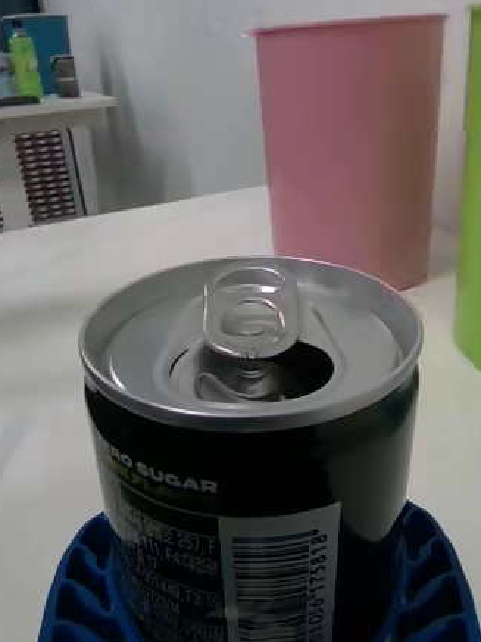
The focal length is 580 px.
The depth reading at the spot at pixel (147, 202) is 1.99 m.
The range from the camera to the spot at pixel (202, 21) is 1.19 m.
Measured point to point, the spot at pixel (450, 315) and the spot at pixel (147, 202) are 1.65 m apart.
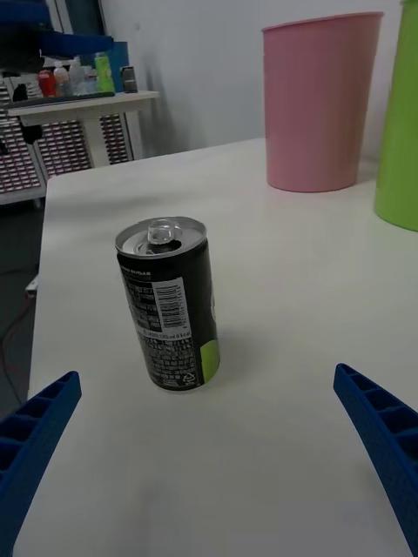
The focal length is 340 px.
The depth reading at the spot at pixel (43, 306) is 0.33 m.
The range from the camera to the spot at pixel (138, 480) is 0.18 m.
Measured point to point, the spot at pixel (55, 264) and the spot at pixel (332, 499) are 0.36 m apart.
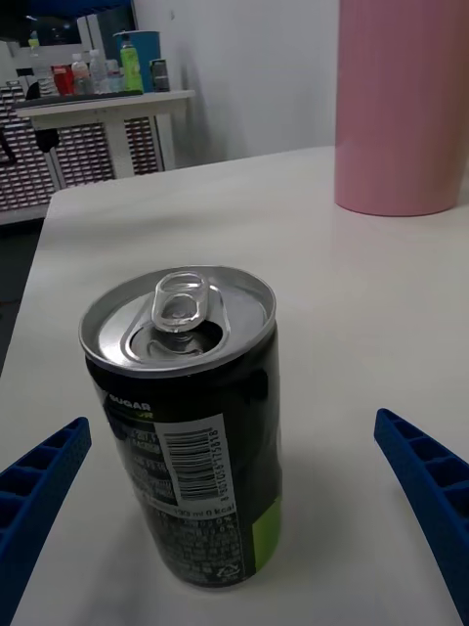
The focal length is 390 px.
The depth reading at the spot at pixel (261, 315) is 0.10 m.
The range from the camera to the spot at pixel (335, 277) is 0.32 m.
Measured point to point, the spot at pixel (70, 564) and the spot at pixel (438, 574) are 0.13 m apart.
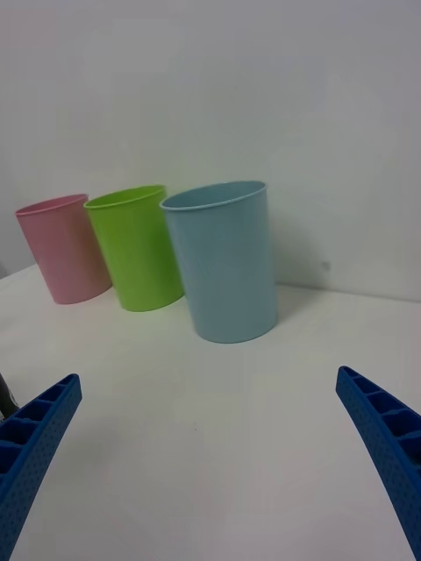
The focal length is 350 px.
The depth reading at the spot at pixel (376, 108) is 0.47 m.
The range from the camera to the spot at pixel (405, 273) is 0.54 m.
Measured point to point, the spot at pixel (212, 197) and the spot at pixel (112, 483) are 0.44 m apart.
